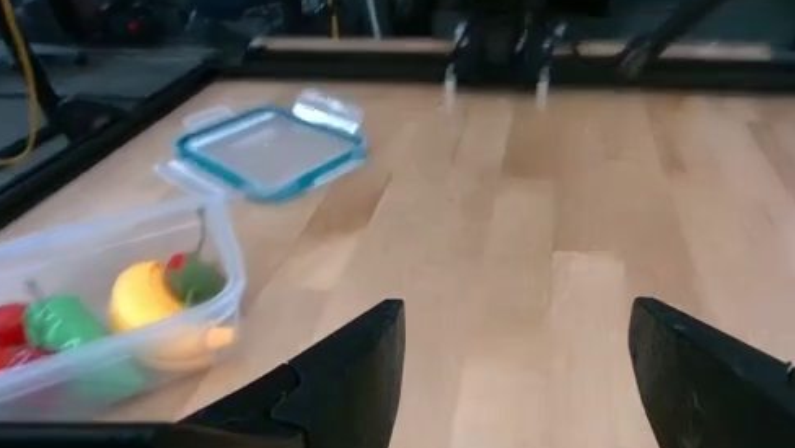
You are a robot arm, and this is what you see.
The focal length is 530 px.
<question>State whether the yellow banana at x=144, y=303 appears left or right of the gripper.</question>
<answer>left</answer>
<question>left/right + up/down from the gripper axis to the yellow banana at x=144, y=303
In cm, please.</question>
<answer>left 18.7; down 7.8</answer>
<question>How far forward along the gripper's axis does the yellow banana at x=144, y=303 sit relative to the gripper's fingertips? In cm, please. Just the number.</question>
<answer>16.2</answer>
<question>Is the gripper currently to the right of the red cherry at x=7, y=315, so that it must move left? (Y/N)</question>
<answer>Y</answer>
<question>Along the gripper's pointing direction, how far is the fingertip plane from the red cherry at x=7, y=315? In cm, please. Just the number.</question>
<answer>16.7</answer>
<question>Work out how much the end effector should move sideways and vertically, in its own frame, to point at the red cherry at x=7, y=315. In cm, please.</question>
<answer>left 27.1; down 8.8</answer>
